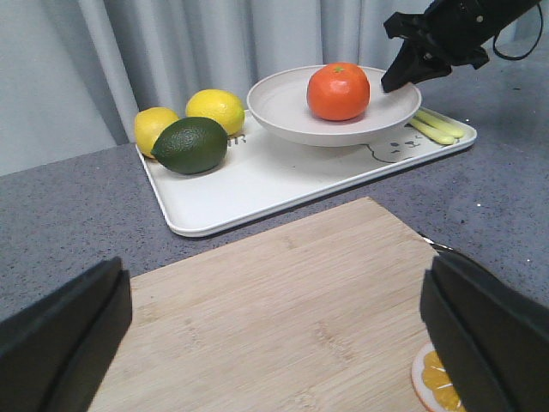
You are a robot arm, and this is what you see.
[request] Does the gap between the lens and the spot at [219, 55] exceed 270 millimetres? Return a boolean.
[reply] true
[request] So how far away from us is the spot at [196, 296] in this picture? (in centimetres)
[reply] 30.9 centimetres
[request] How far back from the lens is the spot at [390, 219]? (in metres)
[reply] 0.365 metres
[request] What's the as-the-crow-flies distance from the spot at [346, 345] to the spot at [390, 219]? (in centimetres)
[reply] 13.7 centimetres
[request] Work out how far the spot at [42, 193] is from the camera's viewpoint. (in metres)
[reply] 0.500 metres
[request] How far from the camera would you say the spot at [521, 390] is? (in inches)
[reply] 2.6 inches
